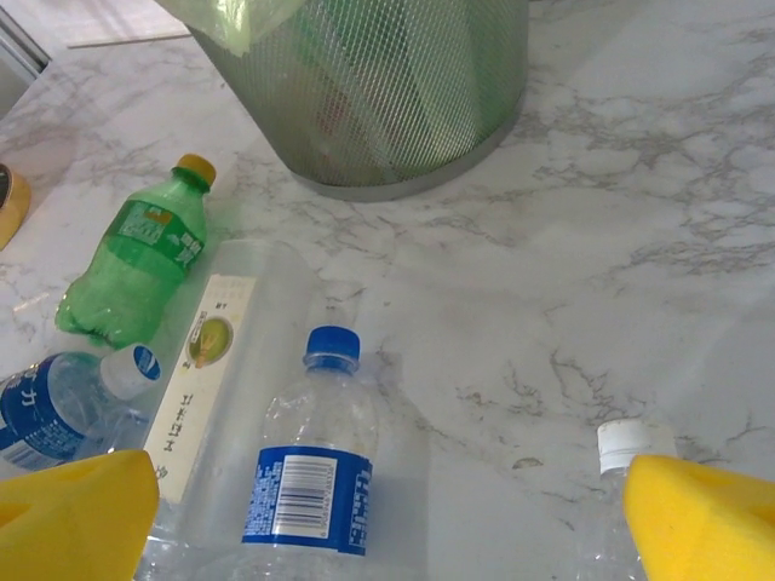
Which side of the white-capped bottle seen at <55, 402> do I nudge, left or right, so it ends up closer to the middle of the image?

Left.

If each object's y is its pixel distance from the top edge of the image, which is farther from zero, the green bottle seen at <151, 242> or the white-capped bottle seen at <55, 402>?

The white-capped bottle.

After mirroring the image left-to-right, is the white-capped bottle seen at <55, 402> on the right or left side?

Right.

